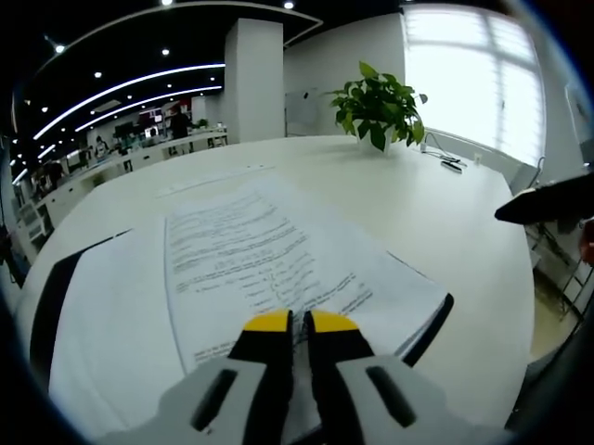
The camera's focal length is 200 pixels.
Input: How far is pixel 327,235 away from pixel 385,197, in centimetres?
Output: 17.0
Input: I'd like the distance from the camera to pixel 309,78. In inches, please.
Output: 104.2
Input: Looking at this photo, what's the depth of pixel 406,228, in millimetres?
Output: 224
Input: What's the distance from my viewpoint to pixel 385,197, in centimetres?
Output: 30.7
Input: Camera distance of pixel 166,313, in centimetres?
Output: 11.0
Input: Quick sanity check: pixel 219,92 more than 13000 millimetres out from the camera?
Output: No.
